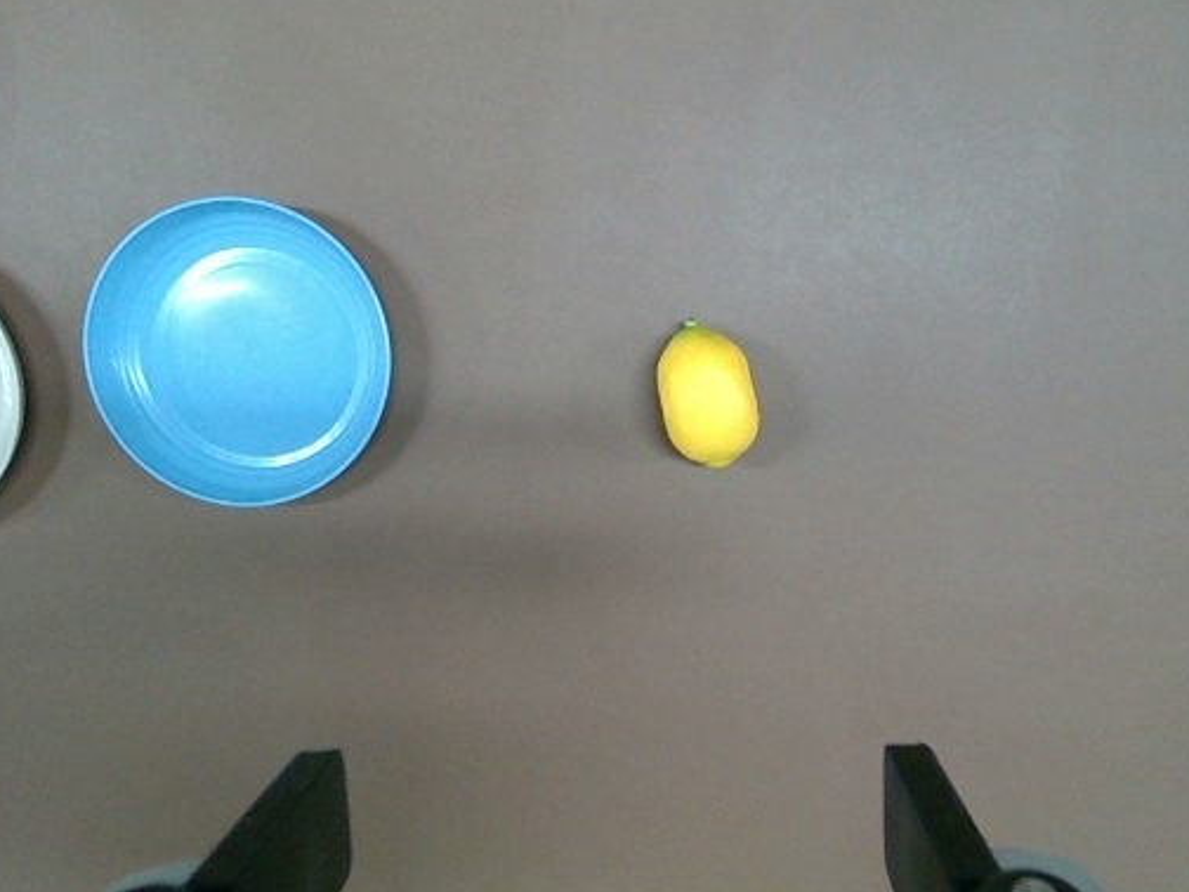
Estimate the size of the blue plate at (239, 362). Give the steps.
Real span ≈ 19.4 cm
Edge pixels: (237, 199), (237, 503)
Span in the image = 503 - 199 = 304 px
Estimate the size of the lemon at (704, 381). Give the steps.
Real span ≈ 9.0 cm
Edge pixels: (695, 322), (719, 467)
Span in the image = √((719 - 695)² + (467 - 322)²) = 147 px
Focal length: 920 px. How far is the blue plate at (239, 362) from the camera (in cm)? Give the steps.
Depth = focal length · real span / span in the image = 920 · 19.4 / 304 = 58.7 cm
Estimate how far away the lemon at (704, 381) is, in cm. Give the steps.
Depth = focal length · real span / span in the image = 920 · 9.0 / 147 = 56.3 cm
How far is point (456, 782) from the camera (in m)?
0.638
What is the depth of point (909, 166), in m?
0.578
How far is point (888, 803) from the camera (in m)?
0.147
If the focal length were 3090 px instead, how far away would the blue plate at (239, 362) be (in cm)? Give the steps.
Depth = focal length · real span / span in the image = 3090 · 19.4 / 304 = 197.2 cm
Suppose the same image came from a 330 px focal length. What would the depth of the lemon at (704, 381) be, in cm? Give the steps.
Depth = focal length · real span / span in the image = 330 · 9.0 / 147 = 20.2 cm
